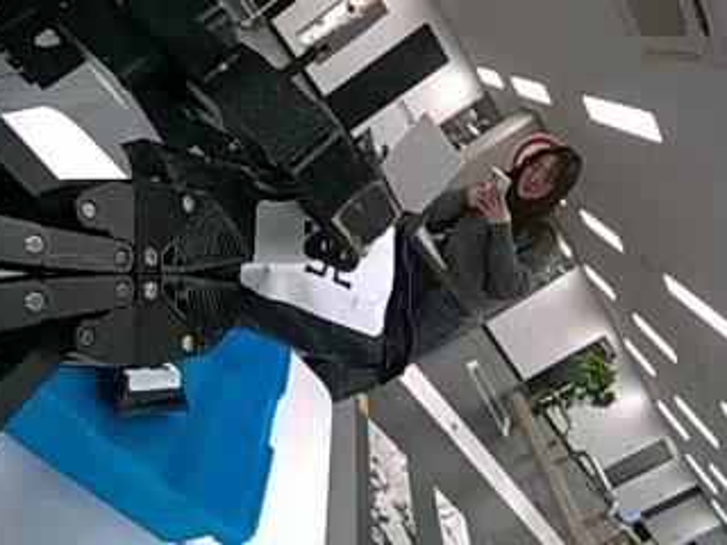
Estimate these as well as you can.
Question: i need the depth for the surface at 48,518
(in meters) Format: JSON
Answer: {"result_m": 0.37}

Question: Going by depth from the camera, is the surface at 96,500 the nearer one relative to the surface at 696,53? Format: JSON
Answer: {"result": true}

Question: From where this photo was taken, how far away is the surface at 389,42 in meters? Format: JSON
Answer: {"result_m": 6.64}

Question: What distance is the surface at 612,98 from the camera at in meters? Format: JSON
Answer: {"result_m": 3.88}

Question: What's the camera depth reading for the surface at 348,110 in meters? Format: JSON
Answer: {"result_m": 6.72}

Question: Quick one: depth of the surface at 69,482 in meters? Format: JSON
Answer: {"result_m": 0.40}

